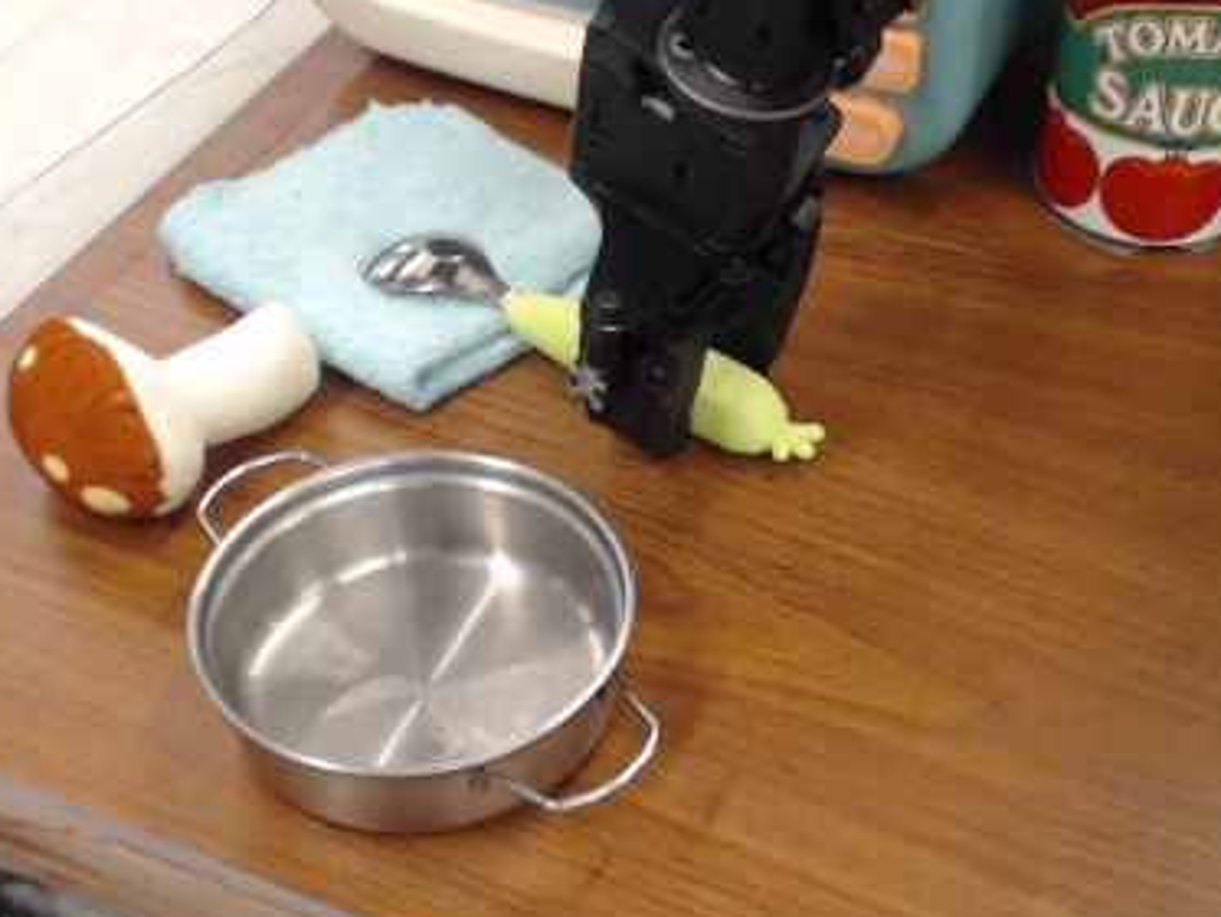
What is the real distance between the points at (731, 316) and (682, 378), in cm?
6.1
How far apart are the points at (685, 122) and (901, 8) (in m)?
0.05
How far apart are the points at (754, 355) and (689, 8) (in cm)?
12.4
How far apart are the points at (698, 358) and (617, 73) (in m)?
0.07
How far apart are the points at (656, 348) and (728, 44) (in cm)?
7.4
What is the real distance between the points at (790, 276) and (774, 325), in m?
0.02
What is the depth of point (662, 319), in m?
0.47
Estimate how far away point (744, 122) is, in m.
0.43
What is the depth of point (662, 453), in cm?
50.0
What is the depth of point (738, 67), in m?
0.43
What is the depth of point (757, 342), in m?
0.53
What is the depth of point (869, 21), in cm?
42.5
